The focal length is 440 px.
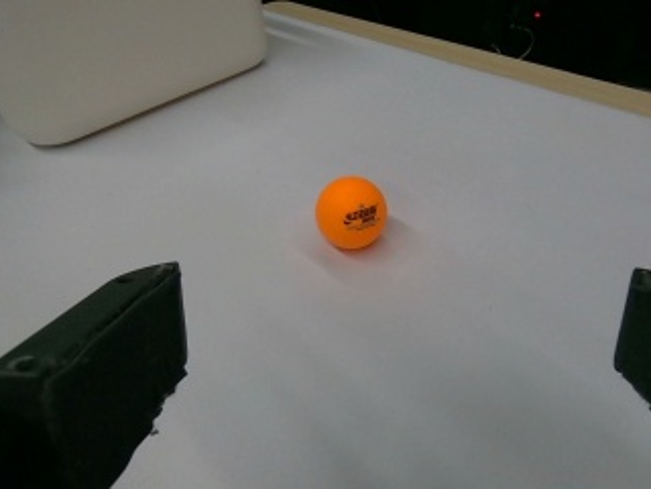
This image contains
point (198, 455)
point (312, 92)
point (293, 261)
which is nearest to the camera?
point (198, 455)

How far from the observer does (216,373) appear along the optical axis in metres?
0.203

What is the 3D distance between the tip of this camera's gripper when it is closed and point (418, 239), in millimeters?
146

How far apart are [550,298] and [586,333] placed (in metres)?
0.023

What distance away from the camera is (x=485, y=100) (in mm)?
366

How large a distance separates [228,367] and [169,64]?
29.4 centimetres

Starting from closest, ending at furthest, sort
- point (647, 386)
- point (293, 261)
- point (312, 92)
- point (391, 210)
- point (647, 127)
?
point (647, 386), point (293, 261), point (391, 210), point (647, 127), point (312, 92)

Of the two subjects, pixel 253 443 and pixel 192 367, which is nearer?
pixel 253 443

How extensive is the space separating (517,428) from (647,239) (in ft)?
0.469

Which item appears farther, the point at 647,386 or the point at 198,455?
the point at 198,455

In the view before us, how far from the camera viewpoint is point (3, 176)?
0.349 meters

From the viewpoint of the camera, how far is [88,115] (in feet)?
1.199

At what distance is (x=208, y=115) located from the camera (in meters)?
0.392

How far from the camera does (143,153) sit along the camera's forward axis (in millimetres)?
354

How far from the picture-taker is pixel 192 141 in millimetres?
361

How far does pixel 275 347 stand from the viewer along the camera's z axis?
0.209 metres

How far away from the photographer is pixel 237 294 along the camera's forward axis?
0.774ft

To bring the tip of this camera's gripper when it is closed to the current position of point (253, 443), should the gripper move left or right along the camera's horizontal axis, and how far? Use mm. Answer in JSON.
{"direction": "left", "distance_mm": 45}

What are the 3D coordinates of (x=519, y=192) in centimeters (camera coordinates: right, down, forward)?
(12.4, -3.3, 27.3)

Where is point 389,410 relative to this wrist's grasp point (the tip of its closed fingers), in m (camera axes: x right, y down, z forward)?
(0.010, 0.062, 0.069)

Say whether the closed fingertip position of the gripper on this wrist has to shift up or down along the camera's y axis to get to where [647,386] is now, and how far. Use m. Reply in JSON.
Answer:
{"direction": "down", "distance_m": 0.020}

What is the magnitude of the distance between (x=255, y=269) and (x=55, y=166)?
0.211 meters

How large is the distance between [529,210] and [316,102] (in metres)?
0.214

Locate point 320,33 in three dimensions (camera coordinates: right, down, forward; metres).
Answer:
(-0.005, -0.250, 0.524)

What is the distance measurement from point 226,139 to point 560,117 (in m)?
0.265

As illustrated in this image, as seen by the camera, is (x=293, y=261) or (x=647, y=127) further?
(x=647, y=127)

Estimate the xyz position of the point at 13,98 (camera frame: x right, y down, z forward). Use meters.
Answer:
(-0.225, -0.105, 0.334)
